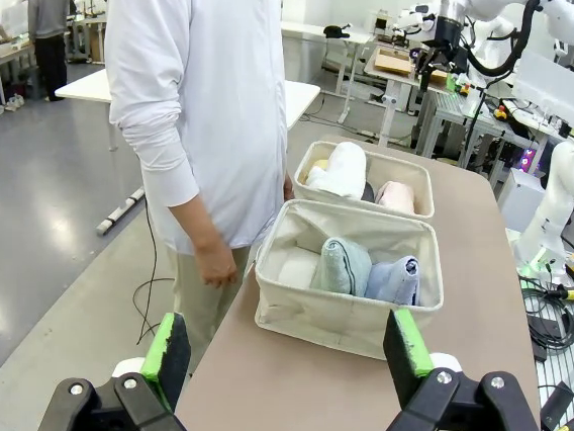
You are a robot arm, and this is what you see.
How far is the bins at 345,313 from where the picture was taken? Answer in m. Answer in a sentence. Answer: The camera is 0.51 m from the bins at 345,313.
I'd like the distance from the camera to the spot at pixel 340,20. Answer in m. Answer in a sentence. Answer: I'd say 4.11 m.
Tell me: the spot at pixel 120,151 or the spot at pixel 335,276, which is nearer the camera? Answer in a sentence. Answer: The spot at pixel 335,276 is nearer.
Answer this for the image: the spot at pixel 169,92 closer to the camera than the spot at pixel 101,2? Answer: yes
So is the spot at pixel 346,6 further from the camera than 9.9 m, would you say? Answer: no
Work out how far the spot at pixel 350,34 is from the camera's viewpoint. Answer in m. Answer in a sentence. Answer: I'd estimate 3.07 m.
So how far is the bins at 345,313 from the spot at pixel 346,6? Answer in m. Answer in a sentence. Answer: They're about 4.46 m apart.
